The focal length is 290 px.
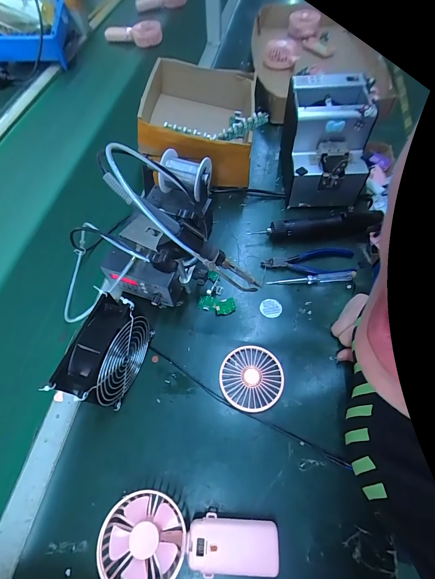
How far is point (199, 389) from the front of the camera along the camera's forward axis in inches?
16.04

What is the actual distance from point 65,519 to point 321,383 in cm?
35.8

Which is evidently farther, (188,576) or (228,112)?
(228,112)

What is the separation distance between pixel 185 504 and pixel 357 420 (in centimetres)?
22.4

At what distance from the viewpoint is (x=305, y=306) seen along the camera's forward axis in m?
0.461

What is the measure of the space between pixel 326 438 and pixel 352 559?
11.6 centimetres

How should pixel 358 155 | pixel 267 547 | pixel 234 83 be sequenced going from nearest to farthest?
pixel 267 547, pixel 358 155, pixel 234 83

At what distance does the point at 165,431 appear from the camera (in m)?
0.383

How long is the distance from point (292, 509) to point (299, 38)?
1.143 m

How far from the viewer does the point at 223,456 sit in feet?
1.207

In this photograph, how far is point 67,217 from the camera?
0.655 meters

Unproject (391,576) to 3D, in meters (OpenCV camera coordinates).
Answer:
(0.183, 0.302, 0.305)

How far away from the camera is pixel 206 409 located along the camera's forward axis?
393 millimetres

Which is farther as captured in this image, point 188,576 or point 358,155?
point 358,155

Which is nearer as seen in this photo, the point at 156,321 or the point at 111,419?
the point at 111,419

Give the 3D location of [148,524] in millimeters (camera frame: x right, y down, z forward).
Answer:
(-75, 259, 319)

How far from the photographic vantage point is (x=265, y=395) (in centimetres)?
39.1

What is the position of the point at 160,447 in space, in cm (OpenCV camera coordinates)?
(-7.4, 20.3, 37.3)

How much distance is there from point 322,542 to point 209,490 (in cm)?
13.5

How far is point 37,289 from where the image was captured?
2.037 feet

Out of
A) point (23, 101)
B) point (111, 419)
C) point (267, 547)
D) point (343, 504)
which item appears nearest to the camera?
point (267, 547)

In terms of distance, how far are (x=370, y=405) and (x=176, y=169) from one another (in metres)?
0.397

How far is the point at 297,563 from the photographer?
1.035 feet
